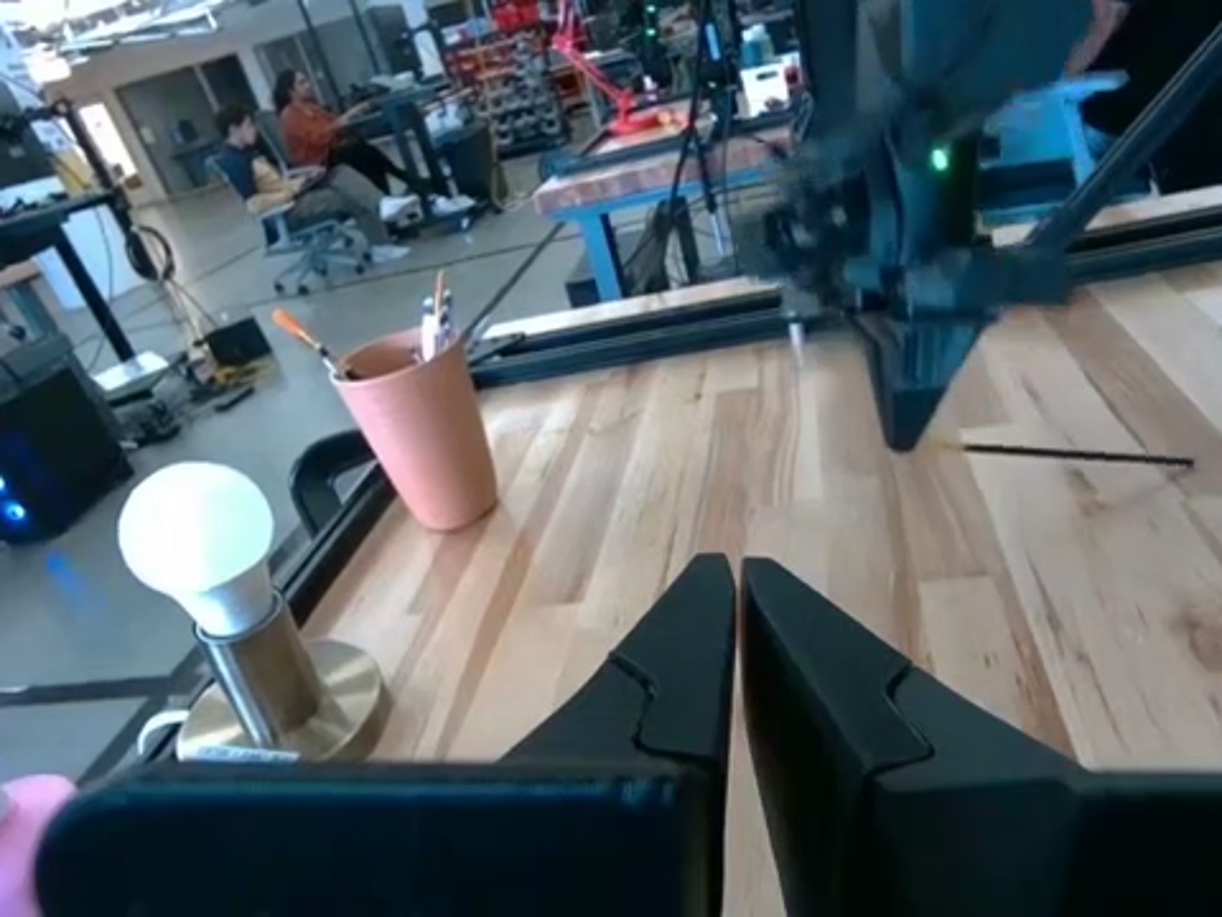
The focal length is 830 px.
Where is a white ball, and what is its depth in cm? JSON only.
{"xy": [197, 533], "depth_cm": 33.8}
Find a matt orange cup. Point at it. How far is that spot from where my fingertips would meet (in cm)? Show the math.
Where the fingertips would meet: pixel (738, 609), depth ~ 11.0 cm
Matt orange cup: pixel (426, 426), depth ~ 51.9 cm
Forward = object depth - fingertip depth = 51.9 - 11.0 = 40.9 cm
Right of the fingertips ~ -15.8 cm
Down from the fingertips ~ -4.3 cm
Distance = sqrt(forward**2 + right**2 + down**2) = sqrt(40.9**2 + (-15.8)**2 + (-4.3)**2) = 44.1 cm
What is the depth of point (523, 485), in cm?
60.1
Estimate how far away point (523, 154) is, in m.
5.515
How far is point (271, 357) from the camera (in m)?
4.163
